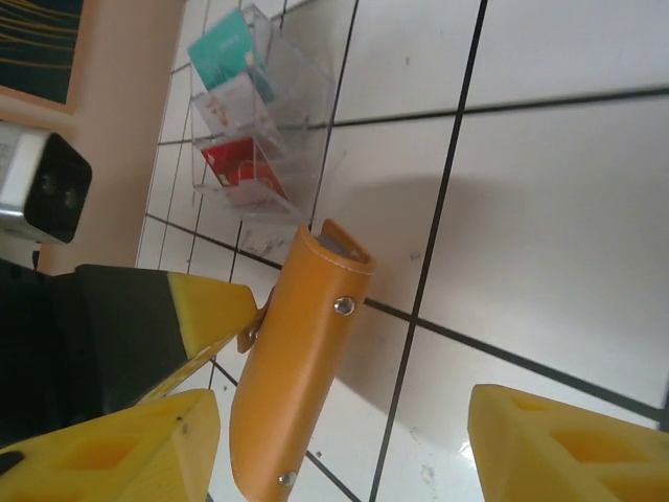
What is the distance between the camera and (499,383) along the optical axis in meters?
0.161

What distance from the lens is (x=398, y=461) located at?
194mm

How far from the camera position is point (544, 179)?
157 mm

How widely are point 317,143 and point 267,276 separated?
10.3cm

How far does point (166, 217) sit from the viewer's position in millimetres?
508

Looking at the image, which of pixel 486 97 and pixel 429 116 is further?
pixel 429 116

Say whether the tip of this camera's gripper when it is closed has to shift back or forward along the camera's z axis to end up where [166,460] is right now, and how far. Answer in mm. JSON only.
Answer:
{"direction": "back", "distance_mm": 25}

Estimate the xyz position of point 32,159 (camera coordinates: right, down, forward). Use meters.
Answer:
(-0.123, -0.039, 0.166)

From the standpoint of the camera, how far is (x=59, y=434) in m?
0.070

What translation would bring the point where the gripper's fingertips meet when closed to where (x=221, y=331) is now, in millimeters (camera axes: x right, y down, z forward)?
(-47, -4, 72)

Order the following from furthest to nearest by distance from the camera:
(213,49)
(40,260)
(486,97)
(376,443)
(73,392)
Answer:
(40,260) → (213,49) → (376,443) → (486,97) → (73,392)

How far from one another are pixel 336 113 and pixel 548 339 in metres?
0.185

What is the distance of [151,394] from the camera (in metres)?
0.154

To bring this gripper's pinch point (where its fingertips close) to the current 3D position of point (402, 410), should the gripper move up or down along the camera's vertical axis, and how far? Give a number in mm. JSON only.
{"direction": "down", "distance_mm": 39}

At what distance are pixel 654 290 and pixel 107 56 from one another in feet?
2.270

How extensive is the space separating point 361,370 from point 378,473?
0.050m

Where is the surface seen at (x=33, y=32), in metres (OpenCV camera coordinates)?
(-0.396, -0.293, 0.540)

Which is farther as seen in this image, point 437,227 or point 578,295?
point 437,227

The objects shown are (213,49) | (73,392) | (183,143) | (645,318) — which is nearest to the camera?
(645,318)

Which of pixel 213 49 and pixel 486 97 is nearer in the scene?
pixel 486 97

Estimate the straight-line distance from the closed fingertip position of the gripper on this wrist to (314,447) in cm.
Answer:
16.8

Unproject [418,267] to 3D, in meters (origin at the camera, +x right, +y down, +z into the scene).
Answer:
(0.041, 0.006, 0.199)

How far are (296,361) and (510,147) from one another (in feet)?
0.398

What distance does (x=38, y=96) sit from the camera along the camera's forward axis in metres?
0.553

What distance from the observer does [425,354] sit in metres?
0.189

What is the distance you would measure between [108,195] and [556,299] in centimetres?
63.8

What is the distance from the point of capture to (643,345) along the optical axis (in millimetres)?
127
